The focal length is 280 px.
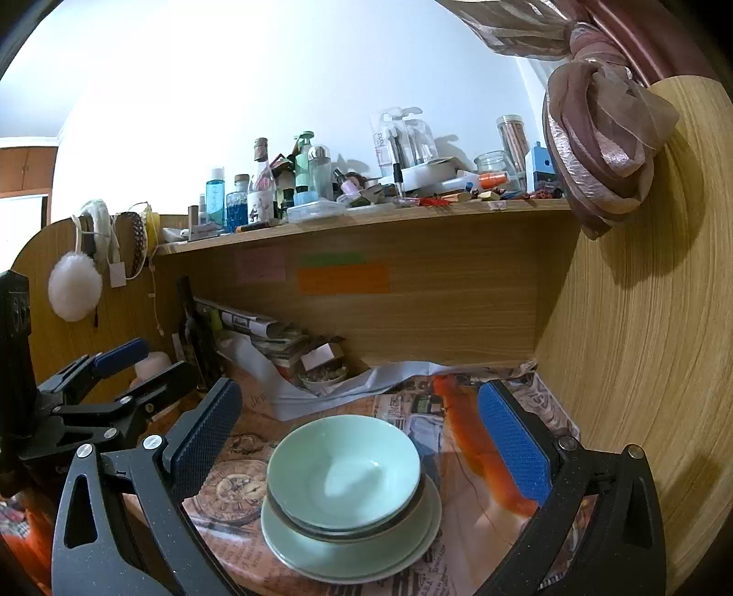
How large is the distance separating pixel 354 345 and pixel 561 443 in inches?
22.74

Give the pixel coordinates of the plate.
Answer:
(348, 553)

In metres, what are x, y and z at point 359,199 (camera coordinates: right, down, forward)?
(0.002, -0.142, 0.368)

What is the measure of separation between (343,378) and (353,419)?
28.5cm

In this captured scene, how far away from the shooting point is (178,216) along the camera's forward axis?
557 mm

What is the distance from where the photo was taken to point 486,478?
28.0 cm

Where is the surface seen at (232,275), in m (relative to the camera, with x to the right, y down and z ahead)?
(-0.326, -0.075, 0.684)

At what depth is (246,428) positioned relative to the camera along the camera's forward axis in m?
0.452

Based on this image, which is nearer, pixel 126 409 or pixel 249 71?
pixel 126 409

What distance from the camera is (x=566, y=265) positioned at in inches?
13.86

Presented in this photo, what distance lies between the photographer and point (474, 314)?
0.550 meters

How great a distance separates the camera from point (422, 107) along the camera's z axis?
1.615 ft

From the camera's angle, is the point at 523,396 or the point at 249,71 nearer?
the point at 523,396

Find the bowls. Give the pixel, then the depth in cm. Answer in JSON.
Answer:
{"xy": [344, 470], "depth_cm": 27.7}

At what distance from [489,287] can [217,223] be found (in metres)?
0.578

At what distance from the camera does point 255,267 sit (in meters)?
0.659

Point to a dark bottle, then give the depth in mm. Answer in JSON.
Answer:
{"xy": [190, 326], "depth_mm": 471}

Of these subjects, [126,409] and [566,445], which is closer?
[566,445]

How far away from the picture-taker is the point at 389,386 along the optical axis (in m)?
0.580

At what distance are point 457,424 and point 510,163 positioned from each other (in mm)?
442
